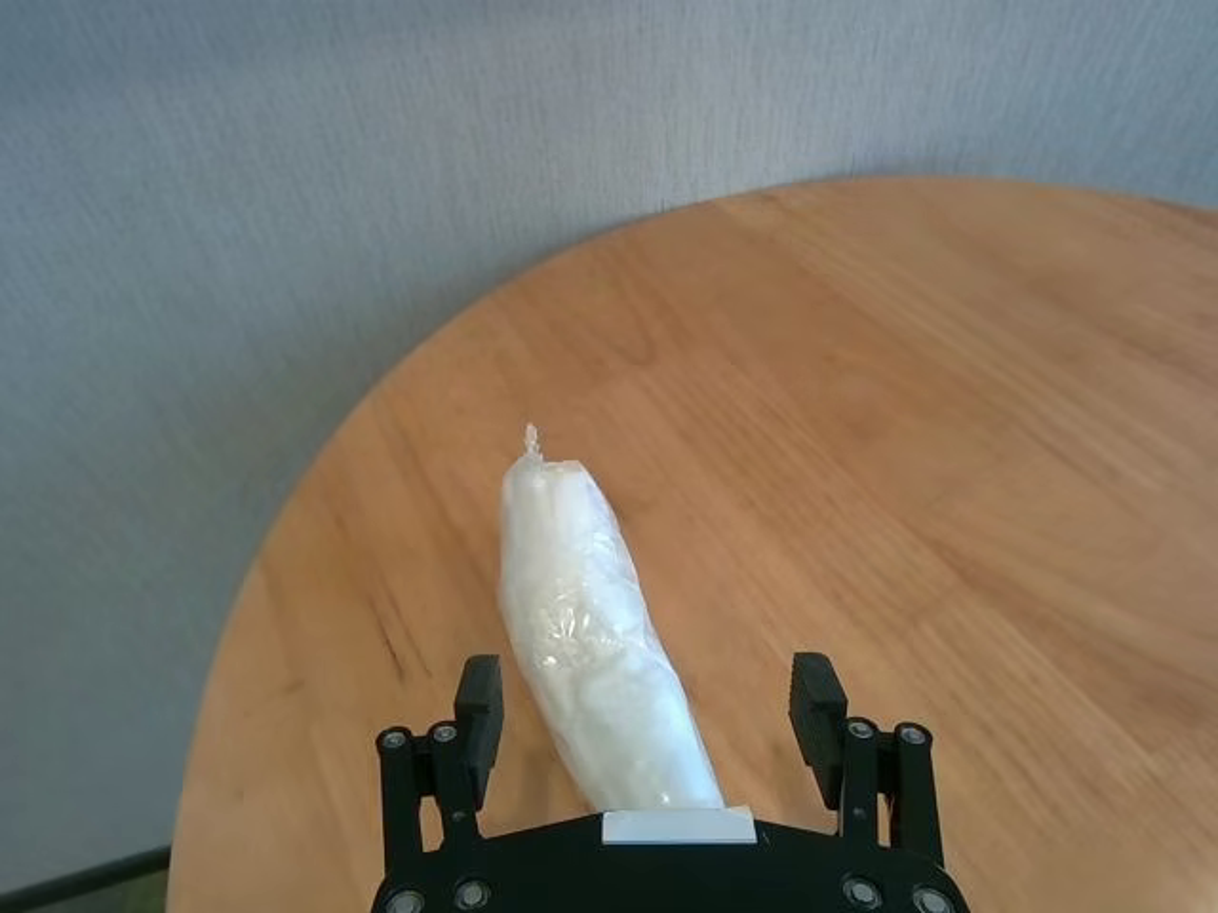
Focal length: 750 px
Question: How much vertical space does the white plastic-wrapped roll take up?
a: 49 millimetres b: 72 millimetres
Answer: a: 49 millimetres

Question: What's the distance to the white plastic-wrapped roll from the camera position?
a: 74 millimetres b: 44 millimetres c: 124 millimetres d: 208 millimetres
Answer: d: 208 millimetres

